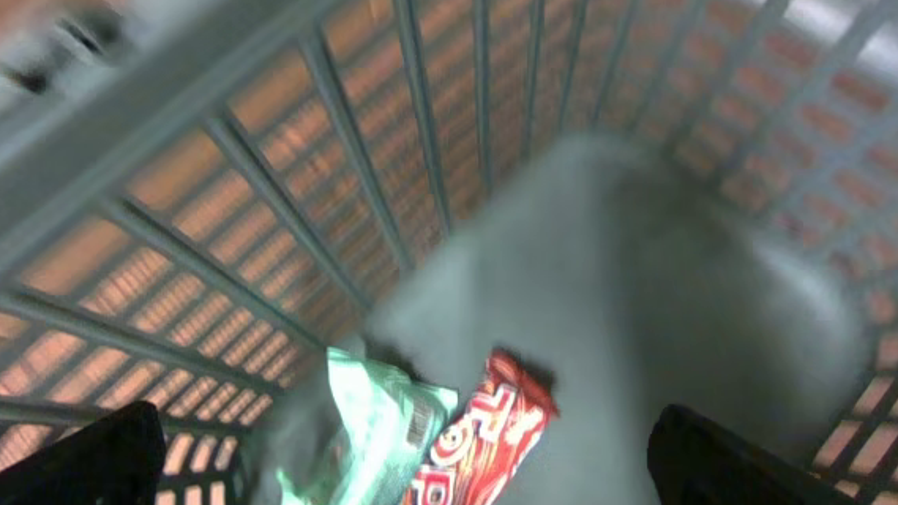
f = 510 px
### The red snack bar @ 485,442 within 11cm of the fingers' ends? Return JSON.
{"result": false}

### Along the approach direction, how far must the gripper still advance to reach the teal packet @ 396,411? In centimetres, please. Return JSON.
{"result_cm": 14.6}

